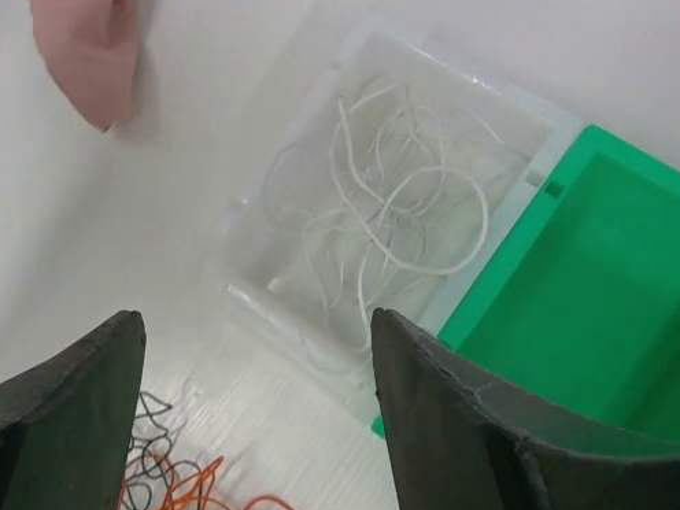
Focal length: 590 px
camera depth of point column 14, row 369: 38 cm
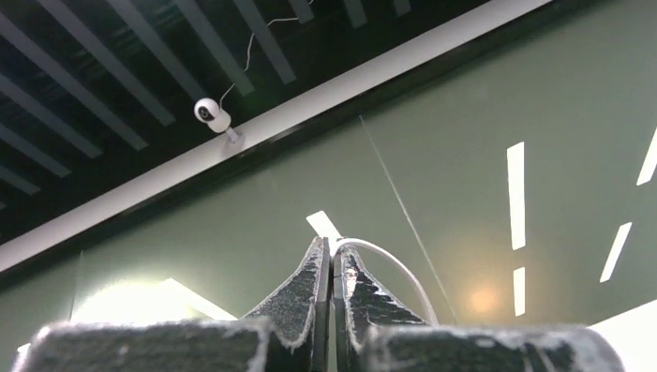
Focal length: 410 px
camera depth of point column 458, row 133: 116 cm
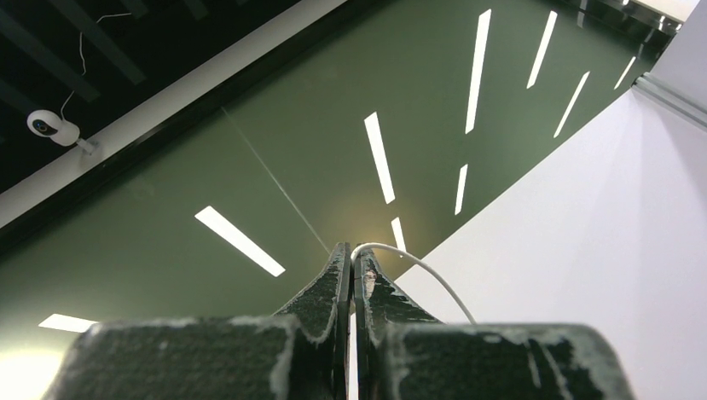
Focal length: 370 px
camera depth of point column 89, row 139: 121 cm
